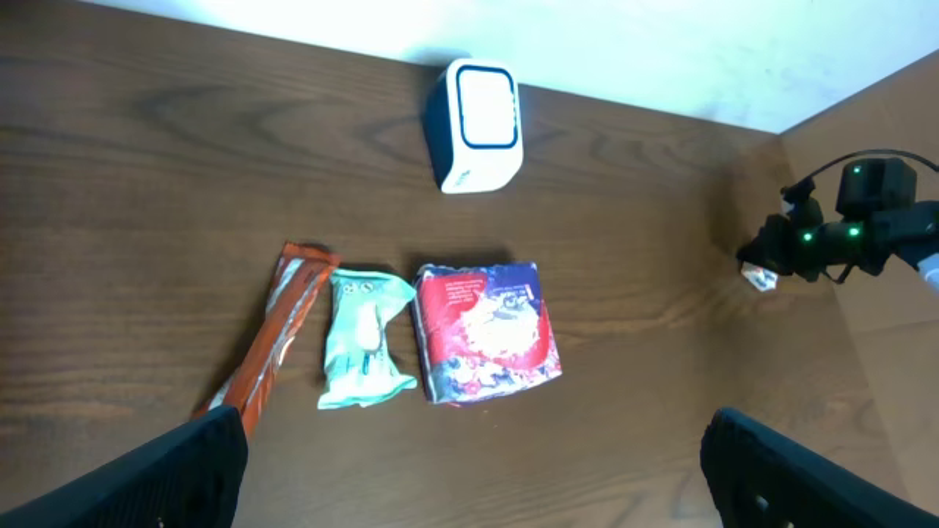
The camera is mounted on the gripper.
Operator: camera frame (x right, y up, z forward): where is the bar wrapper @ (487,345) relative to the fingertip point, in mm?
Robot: (14, -39, 337)
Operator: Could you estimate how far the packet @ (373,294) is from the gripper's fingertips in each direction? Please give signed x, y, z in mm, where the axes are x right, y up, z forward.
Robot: (-87, 8, 324)
